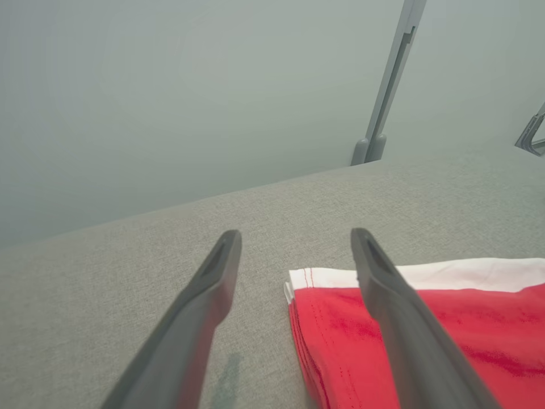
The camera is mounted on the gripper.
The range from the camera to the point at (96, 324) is 197mm.
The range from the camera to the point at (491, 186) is 359mm.
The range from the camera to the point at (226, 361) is 179mm.
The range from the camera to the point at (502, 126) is 1006mm.
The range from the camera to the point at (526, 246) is 268mm.
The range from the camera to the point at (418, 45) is 584mm.
